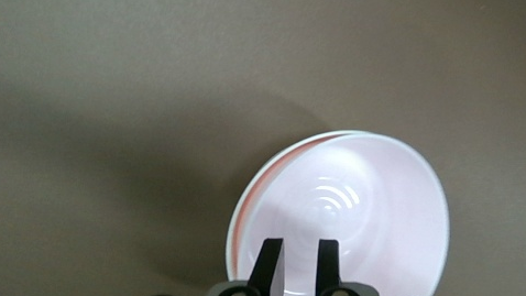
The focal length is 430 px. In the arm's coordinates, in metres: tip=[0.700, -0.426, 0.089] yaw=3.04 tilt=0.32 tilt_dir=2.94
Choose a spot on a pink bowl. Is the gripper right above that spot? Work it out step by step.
Pink bowl: pixel (359, 208)
Going straight down, the gripper lands at: (265, 201)
Error right in the image ≈ 0.059 m
Error up in the image ≈ -0.015 m
Image right, in the arm's axes = (cos(yaw), sin(yaw)) = (cos(3.04), sin(3.04)) = (-0.995, 0.101)
Image up, in the arm's axes = (-sin(yaw), cos(yaw)) = (-0.101, -0.995)
Move = error right × image right + error up × image up = 0.059 × (-0.995, 0.101) + (-0.015) × (-0.101, -0.995) = (-0.057, 0.021) m
Target = tip + move = (0.700, -0.426) + (-0.057, 0.021) = (0.643, -0.405) m
Length of the move = √((-0.057)² + 0.021²) = 0.061 m
Lined up (within 0.02 m)? 0.061 ≥ 0.02, so no
